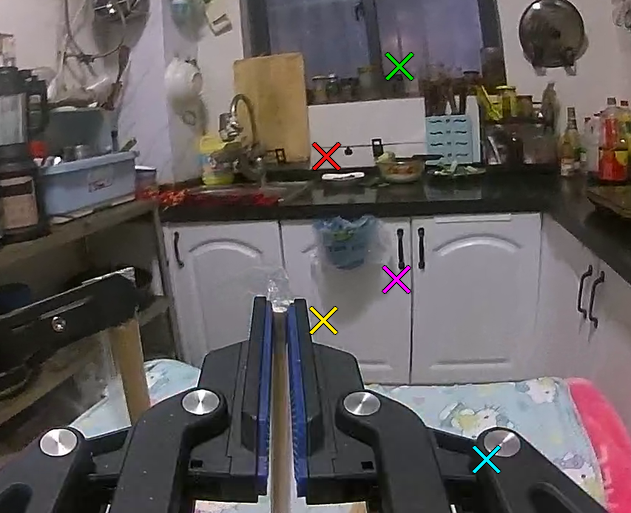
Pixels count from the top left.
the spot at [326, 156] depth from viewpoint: 1.90 m
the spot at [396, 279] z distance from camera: 1.40 m
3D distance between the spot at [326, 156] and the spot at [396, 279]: 0.74 m
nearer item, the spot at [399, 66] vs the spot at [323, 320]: The spot at [323, 320]
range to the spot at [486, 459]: 0.07 m
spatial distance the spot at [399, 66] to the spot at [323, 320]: 1.14 m
